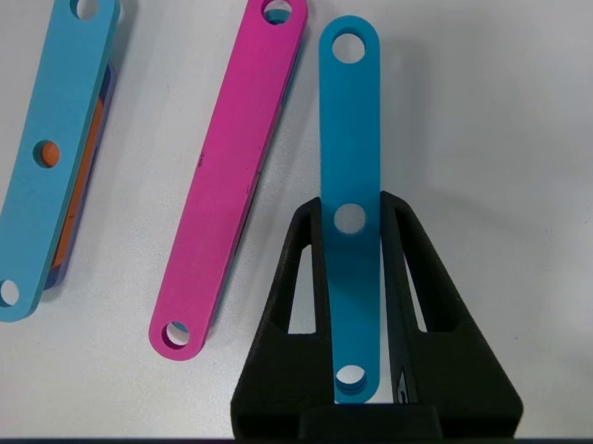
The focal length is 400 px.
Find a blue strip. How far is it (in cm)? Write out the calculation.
Location: (348, 81)
Edges: (322, 209), (378, 209)
Size in the image = 378 - 322 = 56 px
Physical size ≈ 1.8 cm
Distance = focal length * physical size / size in the image = 400 * 1.8 / 56 = 12.9 cm
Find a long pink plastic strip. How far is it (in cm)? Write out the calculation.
Location: (268, 42)
Edges: (170, 358), (273, 24)
Size in the image = sqrt((273 - 170)^2 + (358 - 24)^2) = 350 px
Physical size ≈ 11.6 cm
Distance = focal length * physical size / size in the image = 400 * 11.6 / 350 = 13.3 cm
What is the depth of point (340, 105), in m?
0.12
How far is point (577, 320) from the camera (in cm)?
13.9
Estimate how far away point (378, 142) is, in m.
0.12
